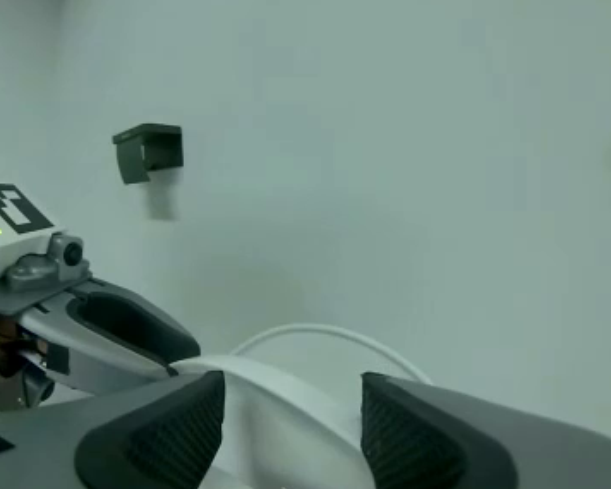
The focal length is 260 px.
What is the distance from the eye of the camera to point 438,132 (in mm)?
369

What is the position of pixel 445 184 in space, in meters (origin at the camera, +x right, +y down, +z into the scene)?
(0.224, -0.095, 0.384)

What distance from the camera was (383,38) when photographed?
1.184 feet

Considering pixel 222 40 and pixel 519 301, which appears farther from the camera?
pixel 222 40

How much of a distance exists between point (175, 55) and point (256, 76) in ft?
0.963

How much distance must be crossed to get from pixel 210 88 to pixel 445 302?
2.186ft

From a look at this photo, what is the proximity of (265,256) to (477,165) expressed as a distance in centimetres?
43.9

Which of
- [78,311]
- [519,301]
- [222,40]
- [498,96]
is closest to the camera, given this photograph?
[78,311]

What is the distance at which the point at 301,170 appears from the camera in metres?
0.480

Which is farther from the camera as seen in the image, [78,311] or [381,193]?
[381,193]

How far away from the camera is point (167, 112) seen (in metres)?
0.595

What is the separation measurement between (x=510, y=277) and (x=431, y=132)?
0.270 meters

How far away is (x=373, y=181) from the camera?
431 mm

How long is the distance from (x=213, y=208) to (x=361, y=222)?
351mm

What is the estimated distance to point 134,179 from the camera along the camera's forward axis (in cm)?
56.2

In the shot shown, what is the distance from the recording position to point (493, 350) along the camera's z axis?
40.3 cm

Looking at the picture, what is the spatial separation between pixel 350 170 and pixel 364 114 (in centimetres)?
10.1

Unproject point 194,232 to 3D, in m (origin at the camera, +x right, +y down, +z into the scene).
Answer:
(-0.288, -0.031, 0.639)

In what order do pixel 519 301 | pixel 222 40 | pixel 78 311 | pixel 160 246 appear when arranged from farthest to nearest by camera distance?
pixel 160 246
pixel 222 40
pixel 519 301
pixel 78 311

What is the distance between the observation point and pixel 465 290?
40.6 centimetres

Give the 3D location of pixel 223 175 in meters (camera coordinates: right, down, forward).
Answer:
(-0.185, -0.156, 0.560)

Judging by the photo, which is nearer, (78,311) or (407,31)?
(78,311)

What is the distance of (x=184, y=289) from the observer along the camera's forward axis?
0.709 metres
